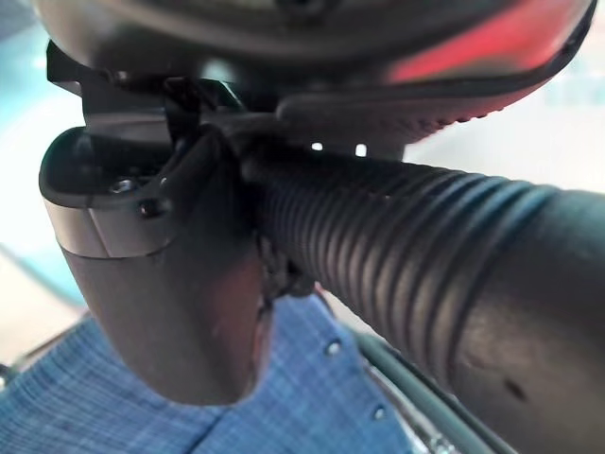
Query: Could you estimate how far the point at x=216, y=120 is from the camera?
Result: 66 millimeters
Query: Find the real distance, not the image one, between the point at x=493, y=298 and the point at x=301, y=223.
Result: 40 millimeters
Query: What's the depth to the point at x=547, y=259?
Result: 39 millimeters
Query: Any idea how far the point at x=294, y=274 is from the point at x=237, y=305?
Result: 22 millimeters
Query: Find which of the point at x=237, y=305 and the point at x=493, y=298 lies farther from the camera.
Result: The point at x=237, y=305
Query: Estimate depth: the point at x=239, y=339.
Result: 78 millimeters
